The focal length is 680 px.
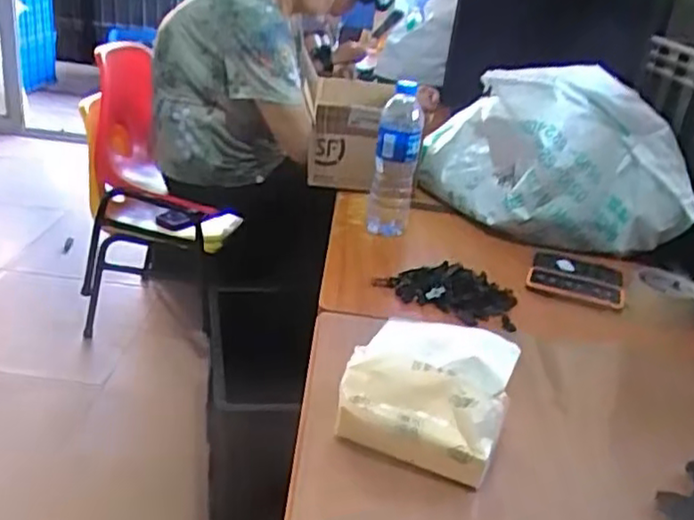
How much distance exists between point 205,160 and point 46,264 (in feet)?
3.123

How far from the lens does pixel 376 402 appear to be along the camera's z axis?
0.605 m

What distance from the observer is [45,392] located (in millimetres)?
1671

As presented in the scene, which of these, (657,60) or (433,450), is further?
(657,60)

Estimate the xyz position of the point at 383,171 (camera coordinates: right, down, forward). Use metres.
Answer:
(0.058, -0.142, 1.086)

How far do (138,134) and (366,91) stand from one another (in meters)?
0.611

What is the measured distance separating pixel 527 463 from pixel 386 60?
7.835 ft

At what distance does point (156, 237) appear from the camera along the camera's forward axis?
5.781ft

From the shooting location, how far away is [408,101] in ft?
3.471

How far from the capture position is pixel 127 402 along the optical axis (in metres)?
1.676

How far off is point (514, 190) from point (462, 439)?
67.0cm

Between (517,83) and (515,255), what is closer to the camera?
(515,255)

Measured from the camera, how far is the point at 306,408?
2.067ft

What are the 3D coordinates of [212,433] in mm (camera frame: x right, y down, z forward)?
(-234, 300, 1165)

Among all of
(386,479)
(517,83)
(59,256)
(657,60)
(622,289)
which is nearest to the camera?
(386,479)

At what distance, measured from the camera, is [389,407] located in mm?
598

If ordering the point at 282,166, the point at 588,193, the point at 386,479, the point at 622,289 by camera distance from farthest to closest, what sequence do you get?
1. the point at 282,166
2. the point at 588,193
3. the point at 622,289
4. the point at 386,479

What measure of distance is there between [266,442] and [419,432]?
25.73 inches

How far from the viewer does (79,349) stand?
184.2 centimetres

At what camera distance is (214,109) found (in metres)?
1.558

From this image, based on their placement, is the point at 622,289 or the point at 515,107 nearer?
the point at 622,289

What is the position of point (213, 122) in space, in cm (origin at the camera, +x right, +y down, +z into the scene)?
(-31.4, -32.3, 157.4)

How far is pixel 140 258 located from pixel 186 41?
59.7 cm
